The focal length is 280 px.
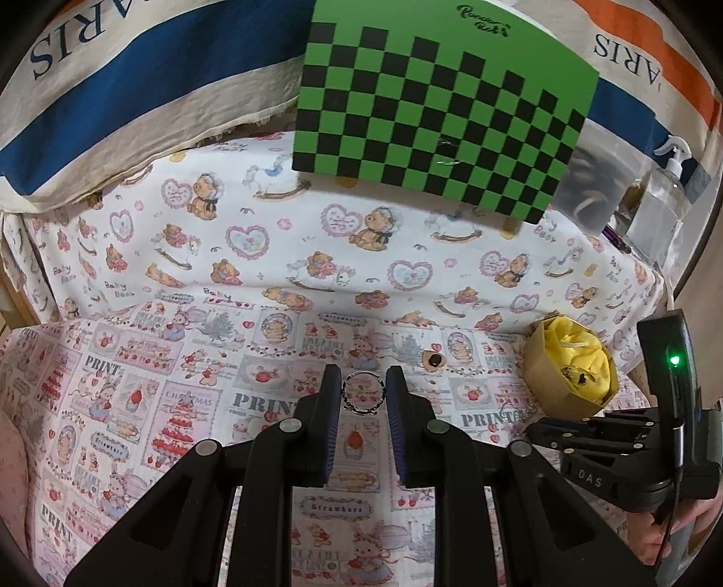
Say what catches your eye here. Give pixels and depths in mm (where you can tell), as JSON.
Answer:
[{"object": "green-and-black checkered board", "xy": [434, 104], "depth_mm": 116}, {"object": "silver ring", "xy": [363, 392]}, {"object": "plastic container", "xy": [592, 181]}, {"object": "clear pump bottle", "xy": [662, 194]}]

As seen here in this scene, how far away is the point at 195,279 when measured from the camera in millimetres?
223

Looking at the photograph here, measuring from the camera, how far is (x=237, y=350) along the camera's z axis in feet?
0.687

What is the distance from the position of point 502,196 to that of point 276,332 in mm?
205

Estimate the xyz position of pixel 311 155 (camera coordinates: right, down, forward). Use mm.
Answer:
(-27, -83, 140)

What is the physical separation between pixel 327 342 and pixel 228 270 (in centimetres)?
10.5

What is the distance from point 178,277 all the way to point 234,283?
6.1cm

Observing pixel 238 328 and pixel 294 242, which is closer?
pixel 294 242

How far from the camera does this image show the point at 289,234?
0.195 m

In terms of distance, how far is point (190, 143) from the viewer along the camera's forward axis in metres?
0.157

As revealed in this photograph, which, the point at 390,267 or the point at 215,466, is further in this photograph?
the point at 390,267

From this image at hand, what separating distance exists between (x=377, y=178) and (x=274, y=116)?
0.121 m

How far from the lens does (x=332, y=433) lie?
3.25 inches

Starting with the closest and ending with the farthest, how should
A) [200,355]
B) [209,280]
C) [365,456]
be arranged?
[365,456], [200,355], [209,280]

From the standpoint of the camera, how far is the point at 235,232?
19.3 centimetres

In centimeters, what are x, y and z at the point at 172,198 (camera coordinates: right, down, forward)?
(-14.5, -8.0, 16.8)

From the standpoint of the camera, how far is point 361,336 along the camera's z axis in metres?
0.246

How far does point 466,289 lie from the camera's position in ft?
0.763
